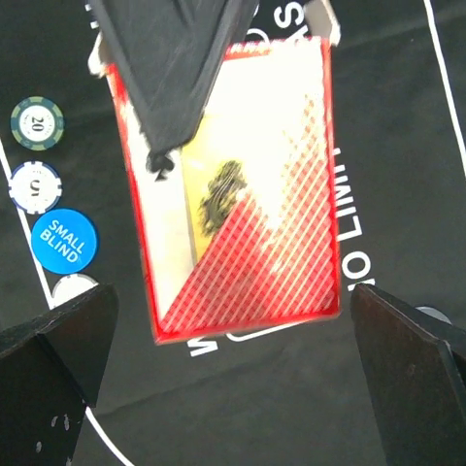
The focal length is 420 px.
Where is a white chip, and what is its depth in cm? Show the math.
Location: (34, 180)
Edges: (16, 168), (54, 206)
Span in pixels = sqrt((54 - 16)^2 + (206 - 168)^2) = 54 px
Actual span ≈ 4.0 cm
Depth = focal length * actual span / span in pixels = 420 * 4.0 / 54 = 31.1 cm
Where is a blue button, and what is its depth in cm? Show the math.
Location: (62, 235)
Edges: (31, 241), (96, 241)
Span in pixels = 96 - 31 = 65 px
Actual span ≈ 5.0 cm
Depth = focal length * actual span / span in pixels = 420 * 5.0 / 65 = 32.3 cm
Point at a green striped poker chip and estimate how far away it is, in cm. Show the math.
Location: (37, 116)
Edges: (37, 96), (37, 149)
Span in pixels = 149 - 96 = 53 px
Actual span ≈ 4.0 cm
Depth = focal length * actual span / span in pixels = 420 * 4.0 / 53 = 31.7 cm
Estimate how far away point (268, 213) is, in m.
0.13
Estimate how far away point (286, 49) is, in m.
0.12
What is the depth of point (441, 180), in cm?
33.0
